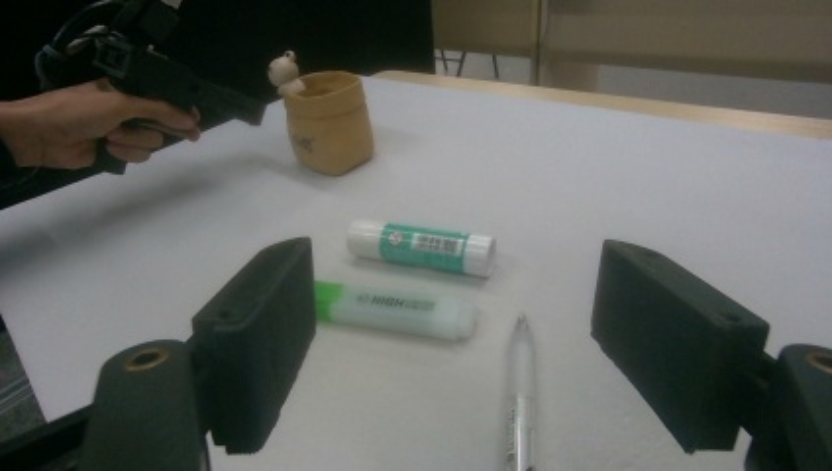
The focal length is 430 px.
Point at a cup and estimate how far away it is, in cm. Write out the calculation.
Pixel: (328, 114)
Endpoints: (319, 72), (337, 173)
Span in the image = sqrt((337 - 319)**2 + (173 - 72)**2) = 103 px
True span ~ 9.6 cm
Depth = focal length * true span / span in the image = 430 * 9.6 / 103 = 40.1 cm
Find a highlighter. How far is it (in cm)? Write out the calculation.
Pixel: (422, 314)
Endpoints: (391, 330), (397, 291)
Span in the image = sqrt((397 - 391)**2 + (330 - 291)**2) = 39 px
True span ~ 2.2 cm
Depth = focal length * true span / span in the image = 430 * 2.2 / 39 = 24.3 cm
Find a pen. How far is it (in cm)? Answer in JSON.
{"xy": [520, 348], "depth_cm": 21.1}
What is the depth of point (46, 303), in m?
0.302
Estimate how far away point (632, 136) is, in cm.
39.5
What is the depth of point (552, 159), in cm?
37.7
